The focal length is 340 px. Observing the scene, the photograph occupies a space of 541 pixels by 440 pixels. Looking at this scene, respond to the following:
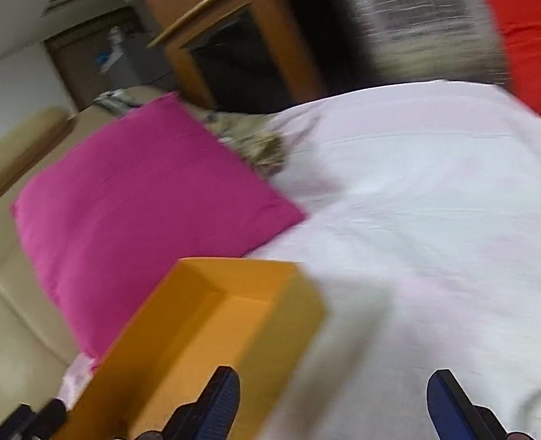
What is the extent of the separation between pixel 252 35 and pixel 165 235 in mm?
627

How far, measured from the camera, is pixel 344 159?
0.53m

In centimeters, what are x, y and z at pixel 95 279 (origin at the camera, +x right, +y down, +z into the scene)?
(-23.1, 6.6, 40.0)

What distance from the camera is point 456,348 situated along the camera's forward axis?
20.3 centimetres

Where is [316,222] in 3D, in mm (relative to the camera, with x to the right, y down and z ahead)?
(62, 3, 459)

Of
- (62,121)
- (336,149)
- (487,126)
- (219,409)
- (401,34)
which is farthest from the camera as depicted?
(401,34)

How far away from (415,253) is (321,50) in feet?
2.38

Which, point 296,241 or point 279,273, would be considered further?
point 296,241

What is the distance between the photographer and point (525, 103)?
512mm

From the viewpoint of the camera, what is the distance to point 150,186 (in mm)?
460

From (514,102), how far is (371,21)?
1.763 ft

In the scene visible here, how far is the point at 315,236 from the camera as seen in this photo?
0.42 m

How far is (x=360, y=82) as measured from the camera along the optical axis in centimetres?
95.4

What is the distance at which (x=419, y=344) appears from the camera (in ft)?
0.73

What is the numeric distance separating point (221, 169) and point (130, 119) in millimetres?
208

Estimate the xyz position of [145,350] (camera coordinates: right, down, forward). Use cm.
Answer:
(-15.1, 14.3, 36.0)

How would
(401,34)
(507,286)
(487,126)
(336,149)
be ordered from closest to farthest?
(507,286)
(487,126)
(336,149)
(401,34)

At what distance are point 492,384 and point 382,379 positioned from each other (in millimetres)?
79

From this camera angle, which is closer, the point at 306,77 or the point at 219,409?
the point at 219,409

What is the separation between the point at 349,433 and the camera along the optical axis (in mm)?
190

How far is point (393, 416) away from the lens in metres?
0.19

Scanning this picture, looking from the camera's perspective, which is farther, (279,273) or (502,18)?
(502,18)

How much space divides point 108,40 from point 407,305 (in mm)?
5166
